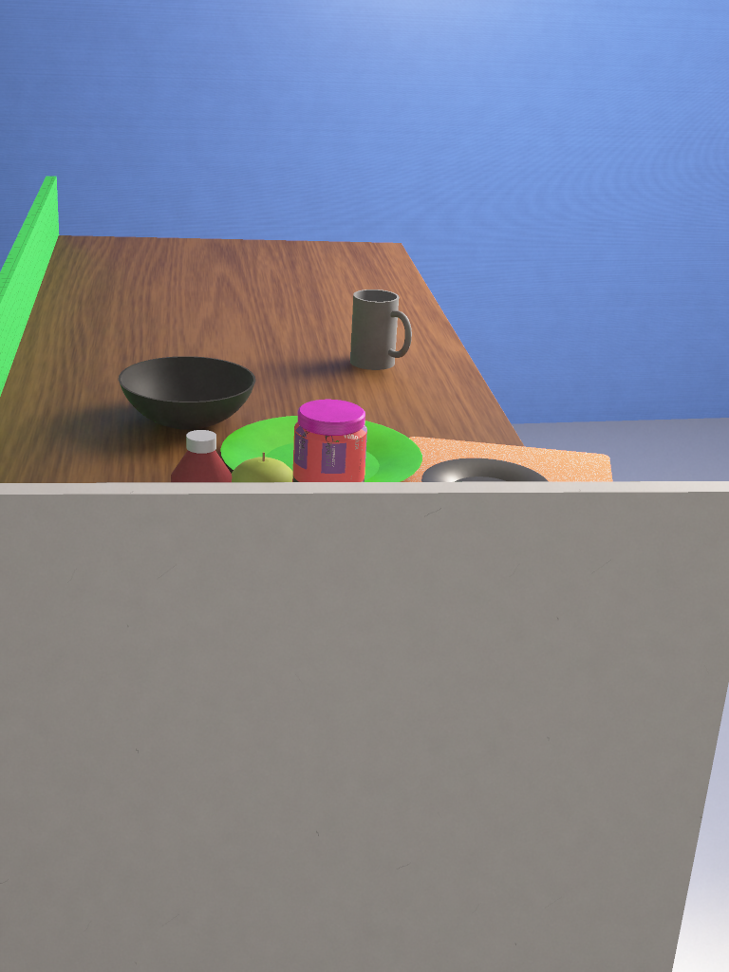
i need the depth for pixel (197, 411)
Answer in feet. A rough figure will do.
Approx. 5 ft.
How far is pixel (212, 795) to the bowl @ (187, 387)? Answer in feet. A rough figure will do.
Approx. 3 ft.
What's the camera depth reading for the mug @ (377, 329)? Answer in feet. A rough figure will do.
Approx. 6 ft.
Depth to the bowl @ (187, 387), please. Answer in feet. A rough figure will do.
Approx. 6 ft.
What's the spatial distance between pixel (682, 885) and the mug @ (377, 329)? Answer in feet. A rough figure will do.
Approx. 3 ft.
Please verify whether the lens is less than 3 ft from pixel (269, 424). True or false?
False.
